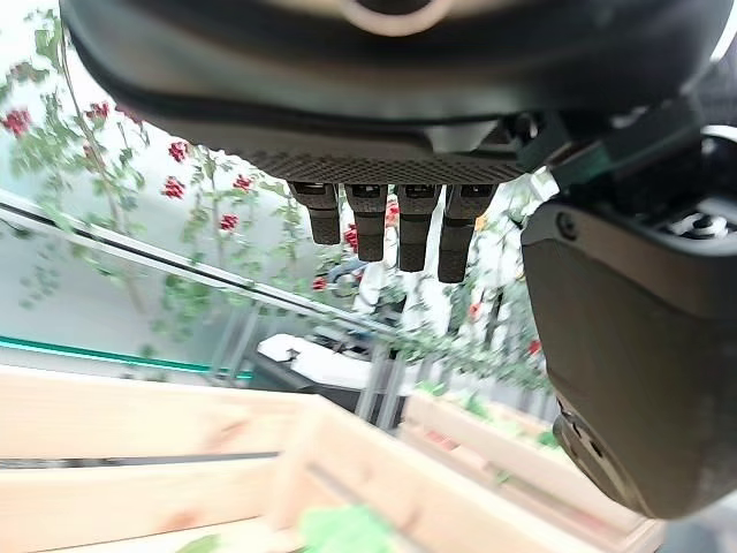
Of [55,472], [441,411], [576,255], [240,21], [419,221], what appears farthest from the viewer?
[441,411]

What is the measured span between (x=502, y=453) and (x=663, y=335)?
26.35 inches

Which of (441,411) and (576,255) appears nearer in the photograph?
(576,255)

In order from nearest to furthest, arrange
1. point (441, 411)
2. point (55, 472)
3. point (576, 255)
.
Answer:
point (576, 255), point (55, 472), point (441, 411)

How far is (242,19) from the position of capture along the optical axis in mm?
44

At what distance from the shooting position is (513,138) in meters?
0.061

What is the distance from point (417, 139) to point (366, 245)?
4.71 inches

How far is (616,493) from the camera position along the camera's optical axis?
0.091 meters

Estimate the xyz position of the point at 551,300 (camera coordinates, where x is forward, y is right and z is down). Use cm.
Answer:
(7.6, 3.6, 0.3)

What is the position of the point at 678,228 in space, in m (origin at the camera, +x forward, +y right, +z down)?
(0.053, 0.044, -0.009)

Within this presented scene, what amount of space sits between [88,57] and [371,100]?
0.041 meters

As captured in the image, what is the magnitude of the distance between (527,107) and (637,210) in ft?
0.081

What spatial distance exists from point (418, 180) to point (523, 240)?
0.028m

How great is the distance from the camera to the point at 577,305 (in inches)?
2.74

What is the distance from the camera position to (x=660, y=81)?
0.150 feet

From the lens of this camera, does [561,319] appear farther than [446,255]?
No

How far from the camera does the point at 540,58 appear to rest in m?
0.045

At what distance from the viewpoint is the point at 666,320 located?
0.055 m

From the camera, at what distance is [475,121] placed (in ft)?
0.180

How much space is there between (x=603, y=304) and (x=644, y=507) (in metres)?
0.060

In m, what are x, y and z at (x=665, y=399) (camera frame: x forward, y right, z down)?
(0.062, 0.050, 0.020)

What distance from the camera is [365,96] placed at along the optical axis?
5.2cm

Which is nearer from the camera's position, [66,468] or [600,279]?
[600,279]
